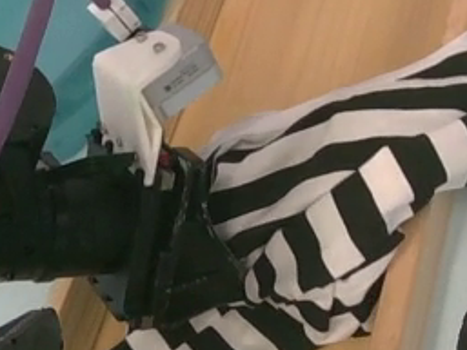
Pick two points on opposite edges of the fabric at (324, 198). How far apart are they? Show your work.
Actual span ≈ 12.9 cm
Edge pixels: (288, 110), (373, 316)
Span in the image = sqrt((373 - 288)^2 + (316 - 110)^2) = 223 px
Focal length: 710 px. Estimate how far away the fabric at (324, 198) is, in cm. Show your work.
Distance from the camera = focal length * actual span / span in the image = 710 * 12.9 / 223 = 41.1 cm
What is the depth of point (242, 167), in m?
0.414
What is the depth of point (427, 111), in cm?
38.0
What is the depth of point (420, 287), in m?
0.399
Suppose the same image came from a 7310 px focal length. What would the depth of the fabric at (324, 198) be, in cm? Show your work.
Distance from the camera = focal length * actual span / span in the image = 7310 * 12.9 / 223 = 422.9 cm
